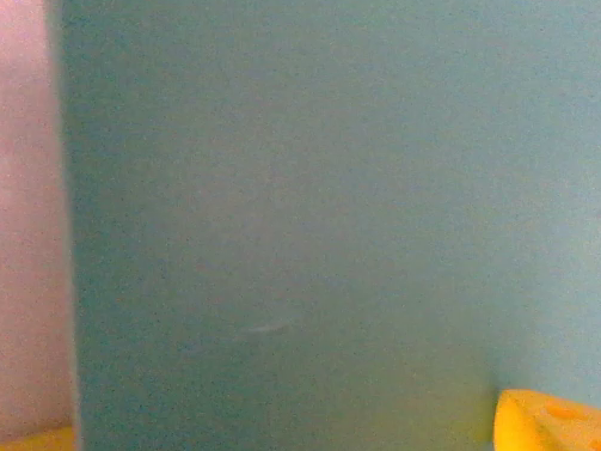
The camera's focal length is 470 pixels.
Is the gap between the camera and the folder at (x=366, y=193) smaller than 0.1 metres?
Yes
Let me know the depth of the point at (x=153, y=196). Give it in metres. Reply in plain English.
I'd estimate 0.069 metres.
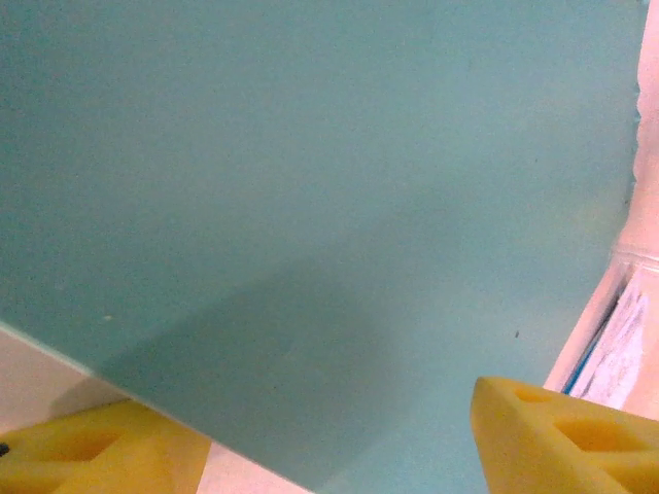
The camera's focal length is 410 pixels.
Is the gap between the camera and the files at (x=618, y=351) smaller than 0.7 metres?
Yes
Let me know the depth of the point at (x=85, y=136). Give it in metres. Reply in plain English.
I'd estimate 0.061 metres.
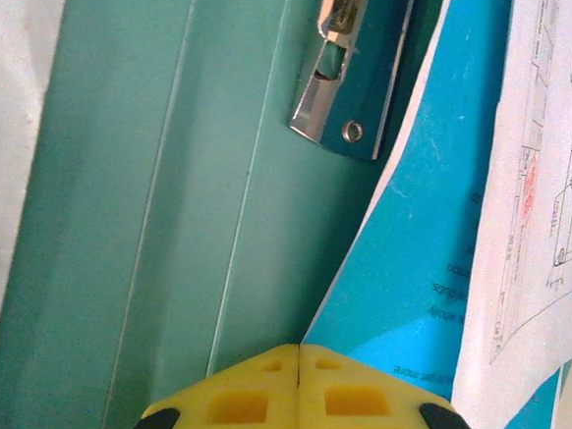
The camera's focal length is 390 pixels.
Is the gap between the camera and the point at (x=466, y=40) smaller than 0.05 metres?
No
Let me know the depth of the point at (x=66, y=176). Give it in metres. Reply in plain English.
I'd estimate 0.067 metres.
